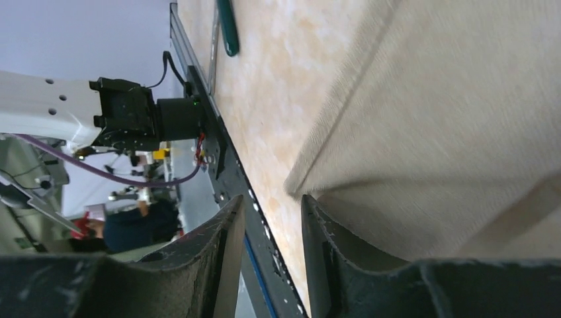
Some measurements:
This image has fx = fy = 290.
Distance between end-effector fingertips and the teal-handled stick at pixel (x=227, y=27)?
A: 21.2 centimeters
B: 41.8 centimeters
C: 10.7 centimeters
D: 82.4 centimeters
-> A
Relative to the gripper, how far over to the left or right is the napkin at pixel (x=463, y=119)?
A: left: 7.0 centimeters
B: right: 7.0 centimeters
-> B
